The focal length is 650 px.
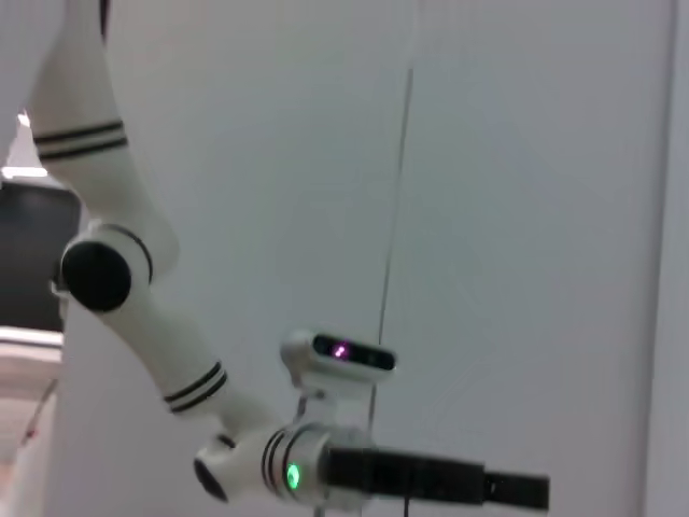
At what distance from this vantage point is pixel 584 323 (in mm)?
857

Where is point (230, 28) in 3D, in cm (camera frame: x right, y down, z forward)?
(-14.9, -28.6, 80.7)

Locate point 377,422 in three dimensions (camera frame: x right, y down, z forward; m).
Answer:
(0.033, 0.208, 0.837)

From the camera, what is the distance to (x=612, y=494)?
86.8 centimetres

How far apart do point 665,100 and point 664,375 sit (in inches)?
13.70

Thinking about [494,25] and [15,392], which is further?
[15,392]

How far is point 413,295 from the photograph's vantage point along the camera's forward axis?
0.830 meters

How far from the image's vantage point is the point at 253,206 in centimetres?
80.5

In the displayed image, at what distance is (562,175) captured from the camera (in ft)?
2.738

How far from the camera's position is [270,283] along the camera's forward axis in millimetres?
812

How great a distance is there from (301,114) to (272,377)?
1.085 feet

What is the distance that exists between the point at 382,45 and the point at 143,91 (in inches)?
11.73

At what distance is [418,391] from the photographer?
32.94 inches

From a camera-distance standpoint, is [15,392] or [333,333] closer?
[333,333]

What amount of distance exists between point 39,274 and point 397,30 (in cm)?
516.2

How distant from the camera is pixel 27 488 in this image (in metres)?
2.172

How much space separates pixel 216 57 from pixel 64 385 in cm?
44.0

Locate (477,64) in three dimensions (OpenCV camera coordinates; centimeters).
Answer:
(15.8, -24.7, 82.3)

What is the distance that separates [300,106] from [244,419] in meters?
0.418

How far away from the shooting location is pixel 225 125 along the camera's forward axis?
31.60 inches
